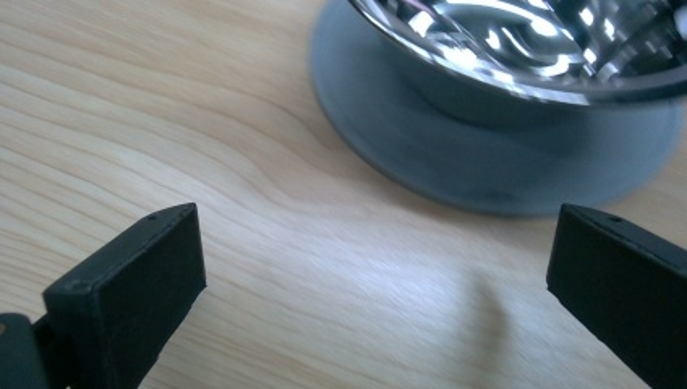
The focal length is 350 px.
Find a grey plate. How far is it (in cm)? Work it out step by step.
Pixel: (576, 159)
Edges: (314, 77), (647, 179)
Span in the image = sqrt((647 - 314)^2 + (179 - 77)^2) = 348 px
True span: about 13.4 cm
Distance from the camera = focal length * true span / span in the image = 350 * 13.4 / 348 = 13.5 cm
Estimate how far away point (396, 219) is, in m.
0.12
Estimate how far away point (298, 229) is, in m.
0.12
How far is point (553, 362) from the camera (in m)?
0.10
